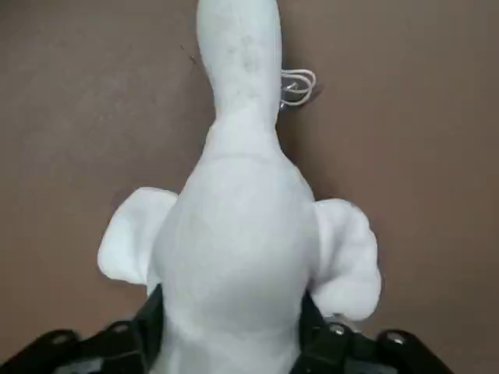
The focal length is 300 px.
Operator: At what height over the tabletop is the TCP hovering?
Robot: 45 millimeters
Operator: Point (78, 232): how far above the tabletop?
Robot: 0 millimeters
